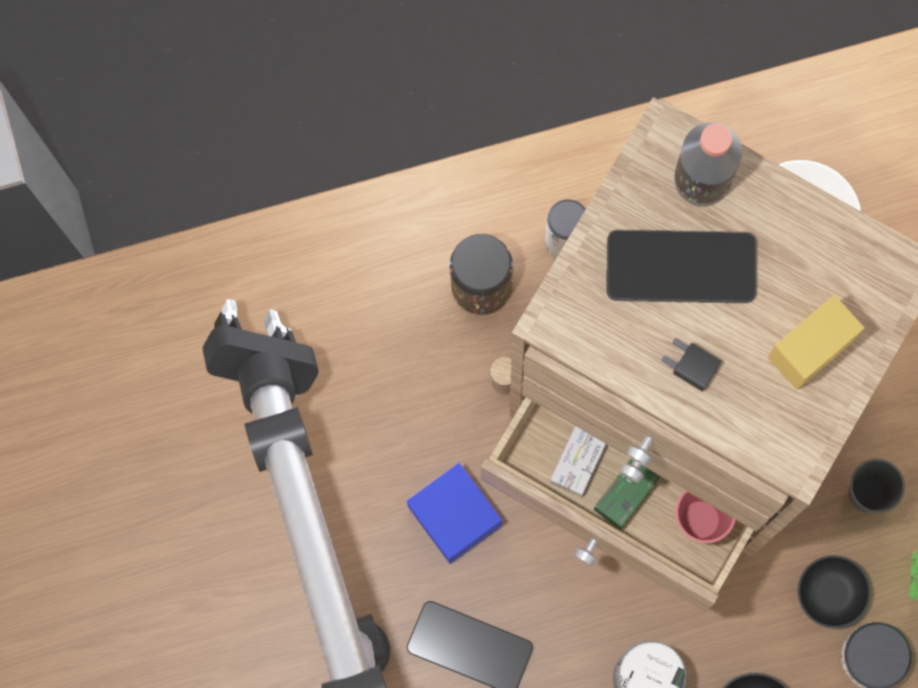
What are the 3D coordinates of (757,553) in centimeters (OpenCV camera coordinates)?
(38.2, 26.9, 316.2)

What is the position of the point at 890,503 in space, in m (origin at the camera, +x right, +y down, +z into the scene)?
(0.544, 0.201, 3.116)

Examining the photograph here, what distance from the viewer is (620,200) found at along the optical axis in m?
2.631

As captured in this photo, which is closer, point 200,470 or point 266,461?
point 266,461

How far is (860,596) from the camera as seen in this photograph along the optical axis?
3139 millimetres

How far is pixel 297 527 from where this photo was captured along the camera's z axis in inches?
110.49

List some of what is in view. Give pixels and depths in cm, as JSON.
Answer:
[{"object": "bowl", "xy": [834, 591], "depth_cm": 314.8}, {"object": "jar", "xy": [481, 273], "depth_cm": 307.8}]

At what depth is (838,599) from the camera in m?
3.147

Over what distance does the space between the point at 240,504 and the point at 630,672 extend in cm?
55.3

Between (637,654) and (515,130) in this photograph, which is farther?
(515,130)

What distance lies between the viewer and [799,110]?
3.264 m

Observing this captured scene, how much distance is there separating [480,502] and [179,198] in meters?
1.244

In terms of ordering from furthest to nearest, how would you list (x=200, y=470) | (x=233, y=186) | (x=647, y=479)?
(x=233, y=186) → (x=200, y=470) → (x=647, y=479)

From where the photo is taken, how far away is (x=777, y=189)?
263.0cm

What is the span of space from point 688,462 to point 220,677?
78.5 centimetres

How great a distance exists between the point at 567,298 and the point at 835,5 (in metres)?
1.746

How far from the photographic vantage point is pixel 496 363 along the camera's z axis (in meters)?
3.130

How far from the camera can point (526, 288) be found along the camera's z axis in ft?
10.591
